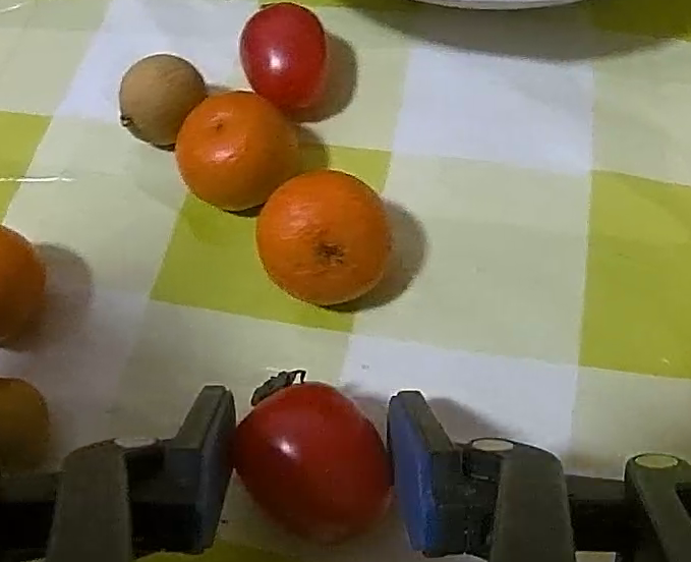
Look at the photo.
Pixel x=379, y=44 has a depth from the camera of 23.2 centimetres.
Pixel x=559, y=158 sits 20.5 centimetres from the camera.
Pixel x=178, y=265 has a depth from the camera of 20.4 centimetres.
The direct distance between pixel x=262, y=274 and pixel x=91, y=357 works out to 5.1 centimetres.
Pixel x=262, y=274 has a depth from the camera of 20.0 centimetres.
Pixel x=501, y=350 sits 18.3 centimetres from the camera.
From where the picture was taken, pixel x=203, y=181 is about 19.8 centimetres away.
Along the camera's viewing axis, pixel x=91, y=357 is 19.3 centimetres out.
